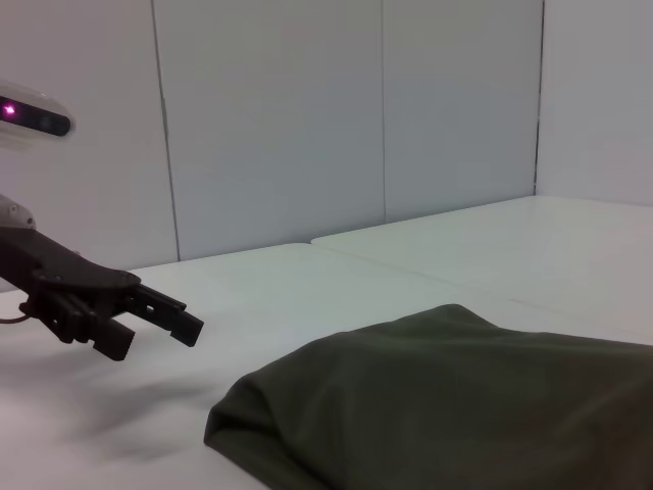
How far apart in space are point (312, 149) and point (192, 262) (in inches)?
11.13

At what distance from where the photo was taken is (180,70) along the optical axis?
2.890 ft

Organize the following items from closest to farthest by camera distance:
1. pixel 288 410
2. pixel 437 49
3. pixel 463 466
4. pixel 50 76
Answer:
pixel 463 466, pixel 288 410, pixel 50 76, pixel 437 49

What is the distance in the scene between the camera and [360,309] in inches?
26.22

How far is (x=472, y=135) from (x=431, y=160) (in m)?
0.117

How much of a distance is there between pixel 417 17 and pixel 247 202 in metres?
0.464

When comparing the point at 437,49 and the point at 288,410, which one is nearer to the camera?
the point at 288,410

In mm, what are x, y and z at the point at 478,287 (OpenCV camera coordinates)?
(171, 48, 728)

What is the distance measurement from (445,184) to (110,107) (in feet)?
2.147

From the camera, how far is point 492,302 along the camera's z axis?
667 millimetres

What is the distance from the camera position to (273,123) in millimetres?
980

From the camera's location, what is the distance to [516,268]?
79.1 centimetres

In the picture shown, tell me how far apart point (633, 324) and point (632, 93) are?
2.410ft

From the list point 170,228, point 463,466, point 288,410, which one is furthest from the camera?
point 170,228

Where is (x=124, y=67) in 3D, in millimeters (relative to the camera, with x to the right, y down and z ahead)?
(-279, -240, 837)

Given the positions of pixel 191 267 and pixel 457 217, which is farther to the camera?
pixel 457 217

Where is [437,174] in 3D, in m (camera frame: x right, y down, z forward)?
(0.205, -0.141, 1.208)

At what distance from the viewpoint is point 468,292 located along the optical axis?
70.7cm

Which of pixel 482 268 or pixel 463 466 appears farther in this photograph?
pixel 482 268

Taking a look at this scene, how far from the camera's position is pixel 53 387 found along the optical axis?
51.1cm

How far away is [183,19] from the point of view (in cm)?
87.3

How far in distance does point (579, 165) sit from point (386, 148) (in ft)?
1.429

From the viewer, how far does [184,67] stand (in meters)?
0.883
